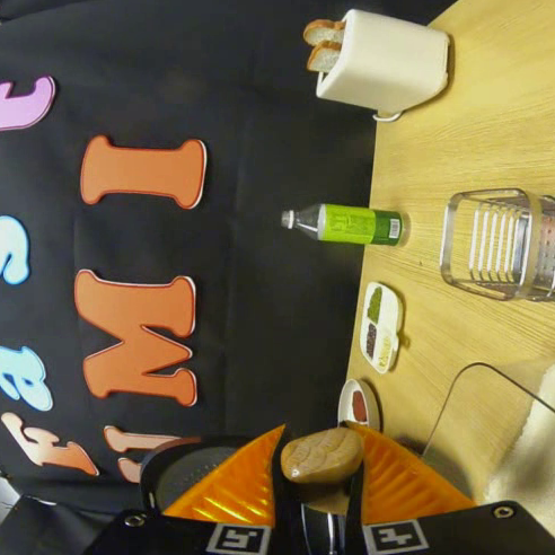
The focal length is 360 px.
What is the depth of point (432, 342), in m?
0.505
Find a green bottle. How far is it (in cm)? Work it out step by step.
Position in the image: (349, 225)
Edge pixels: (282, 218), (402, 230)
Size in the image = √((402 − 282)² + (230 − 218)²) = 121 px
True size ≈ 19.4 cm
Depth = focal length × true size ÷ size in the image = 360 × 19.4 ÷ 121 = 57.7 cm
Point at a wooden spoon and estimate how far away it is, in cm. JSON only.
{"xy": [320, 457], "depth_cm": 10.4}
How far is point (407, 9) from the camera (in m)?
0.673
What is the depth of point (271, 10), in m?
0.670
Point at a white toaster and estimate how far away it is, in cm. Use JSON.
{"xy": [381, 60], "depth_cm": 37.7}
